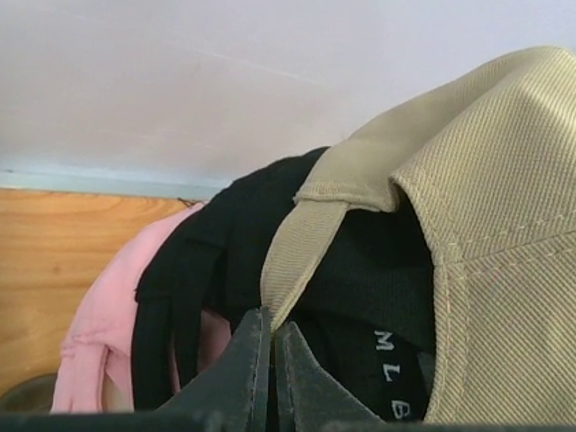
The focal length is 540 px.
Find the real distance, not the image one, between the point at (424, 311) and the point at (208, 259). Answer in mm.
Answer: 69
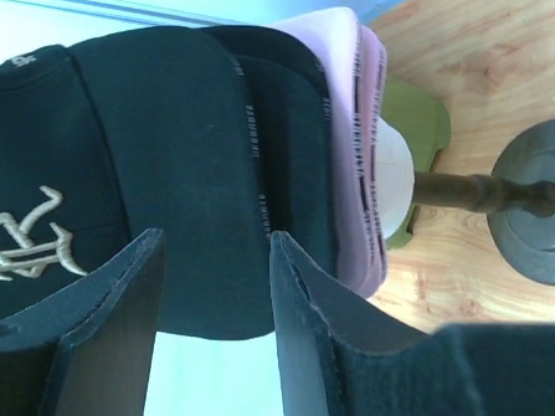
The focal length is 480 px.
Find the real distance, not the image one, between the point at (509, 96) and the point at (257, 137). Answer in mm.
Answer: 450
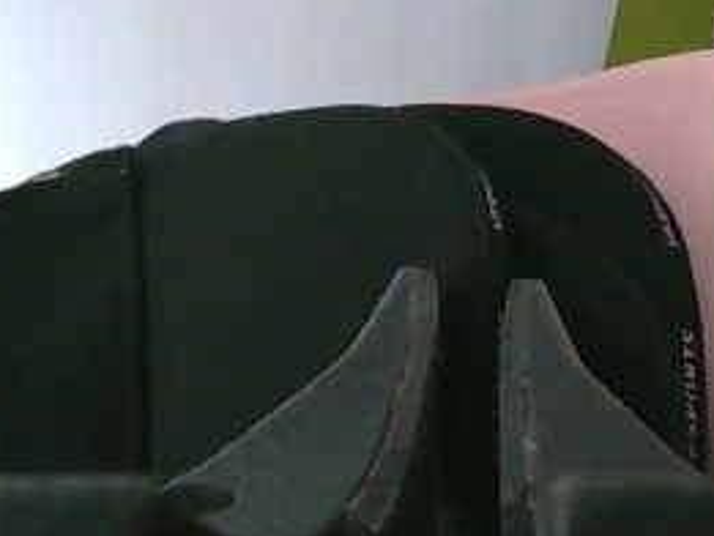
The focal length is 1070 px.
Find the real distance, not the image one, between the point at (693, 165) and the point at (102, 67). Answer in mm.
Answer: 744
